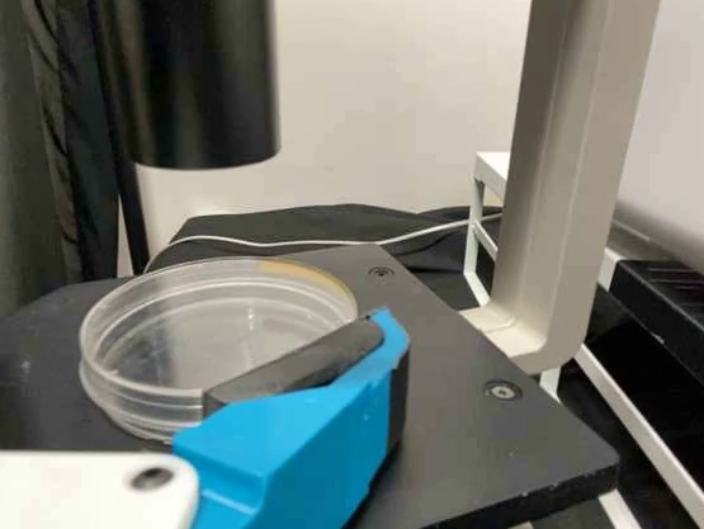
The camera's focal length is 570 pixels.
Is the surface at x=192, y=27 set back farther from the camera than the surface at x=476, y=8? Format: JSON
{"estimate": false}
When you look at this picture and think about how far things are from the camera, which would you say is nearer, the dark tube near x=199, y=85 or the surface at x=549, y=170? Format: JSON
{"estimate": "dark tube near x=199, y=85"}
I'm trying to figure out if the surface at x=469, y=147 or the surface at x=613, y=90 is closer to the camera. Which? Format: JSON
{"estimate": "surface at x=613, y=90"}
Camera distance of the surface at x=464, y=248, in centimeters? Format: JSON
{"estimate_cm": 76.0}
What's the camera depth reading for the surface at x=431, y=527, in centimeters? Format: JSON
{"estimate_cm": 14.2}
